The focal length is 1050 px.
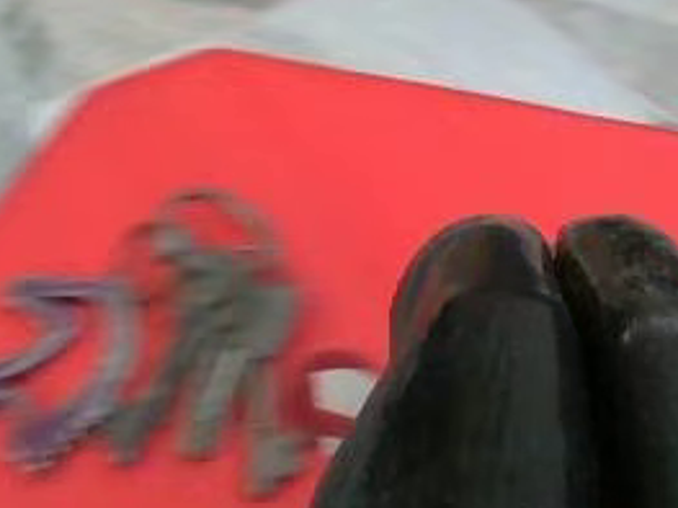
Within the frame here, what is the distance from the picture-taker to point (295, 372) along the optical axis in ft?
0.956

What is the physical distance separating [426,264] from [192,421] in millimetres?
208

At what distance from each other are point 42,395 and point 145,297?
1.48 inches

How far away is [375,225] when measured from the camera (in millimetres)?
323

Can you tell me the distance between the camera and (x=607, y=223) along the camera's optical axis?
0.296 feet

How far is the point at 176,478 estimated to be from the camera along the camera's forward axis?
0.277 meters

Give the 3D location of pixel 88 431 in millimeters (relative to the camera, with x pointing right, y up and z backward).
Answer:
(-65, -47, -287)

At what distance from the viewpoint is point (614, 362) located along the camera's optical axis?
0.067 m

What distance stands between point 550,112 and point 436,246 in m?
0.277

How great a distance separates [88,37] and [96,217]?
30.64 inches

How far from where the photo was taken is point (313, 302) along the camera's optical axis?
0.306 m

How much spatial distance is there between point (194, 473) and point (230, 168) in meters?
0.109

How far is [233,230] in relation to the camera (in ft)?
1.064

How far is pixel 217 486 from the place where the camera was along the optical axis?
273mm

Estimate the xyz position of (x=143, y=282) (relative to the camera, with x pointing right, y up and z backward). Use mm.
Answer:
(-55, -8, -308)

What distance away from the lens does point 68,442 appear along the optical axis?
28.5 cm

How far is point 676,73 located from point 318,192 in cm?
73.2

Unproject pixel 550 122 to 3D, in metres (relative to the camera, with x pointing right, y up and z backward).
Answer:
(0.074, 0.046, -0.348)
